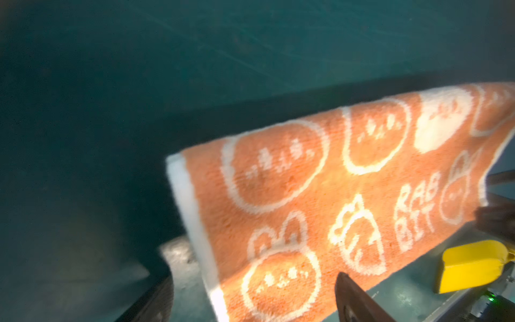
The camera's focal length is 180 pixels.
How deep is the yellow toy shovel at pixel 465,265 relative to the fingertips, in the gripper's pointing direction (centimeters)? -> Approximately 7.4 centimeters.
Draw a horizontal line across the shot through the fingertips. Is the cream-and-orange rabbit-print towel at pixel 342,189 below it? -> No.
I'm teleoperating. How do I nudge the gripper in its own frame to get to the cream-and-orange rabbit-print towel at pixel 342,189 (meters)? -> 0.050 meters to the right; 0.032 meters up; 0.023 meters forward.
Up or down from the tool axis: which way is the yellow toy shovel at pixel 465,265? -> Down.
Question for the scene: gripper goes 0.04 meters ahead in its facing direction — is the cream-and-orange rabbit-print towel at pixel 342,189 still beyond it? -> No.
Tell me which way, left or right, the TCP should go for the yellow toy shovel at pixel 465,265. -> Right.
